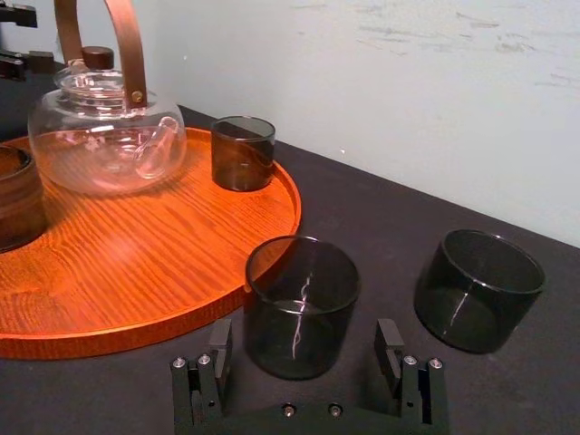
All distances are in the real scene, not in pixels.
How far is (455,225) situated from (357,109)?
0.19m

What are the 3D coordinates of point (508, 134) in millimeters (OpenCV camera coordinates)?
(227, -93, 370)

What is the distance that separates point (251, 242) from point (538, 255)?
0.926 feet

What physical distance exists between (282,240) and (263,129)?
19.7 cm

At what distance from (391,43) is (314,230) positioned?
0.763 feet

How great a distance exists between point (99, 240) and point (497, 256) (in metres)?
0.31

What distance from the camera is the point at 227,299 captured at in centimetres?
23.7

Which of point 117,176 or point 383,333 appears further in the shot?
point 117,176

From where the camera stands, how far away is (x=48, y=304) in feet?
0.76

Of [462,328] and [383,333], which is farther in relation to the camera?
[462,328]

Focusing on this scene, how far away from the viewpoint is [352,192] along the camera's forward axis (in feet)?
1.35

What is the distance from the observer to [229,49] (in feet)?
1.69

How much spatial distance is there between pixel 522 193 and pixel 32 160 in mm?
463

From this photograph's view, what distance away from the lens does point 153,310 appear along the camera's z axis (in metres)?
0.24

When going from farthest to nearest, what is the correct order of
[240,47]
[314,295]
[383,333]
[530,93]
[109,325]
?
[240,47] > [530,93] > [314,295] > [109,325] > [383,333]

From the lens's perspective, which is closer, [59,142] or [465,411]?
[465,411]

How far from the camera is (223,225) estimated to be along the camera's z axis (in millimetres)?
326

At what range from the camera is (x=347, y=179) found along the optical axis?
17.20 inches

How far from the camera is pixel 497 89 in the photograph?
36.0 centimetres

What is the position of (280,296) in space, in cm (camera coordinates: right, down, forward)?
(-0.8, 5.3, 25.6)

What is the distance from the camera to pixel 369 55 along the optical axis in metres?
0.41

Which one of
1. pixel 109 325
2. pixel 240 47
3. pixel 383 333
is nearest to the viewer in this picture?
pixel 383 333

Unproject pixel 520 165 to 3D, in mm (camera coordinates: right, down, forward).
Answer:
(243, -61, 376)
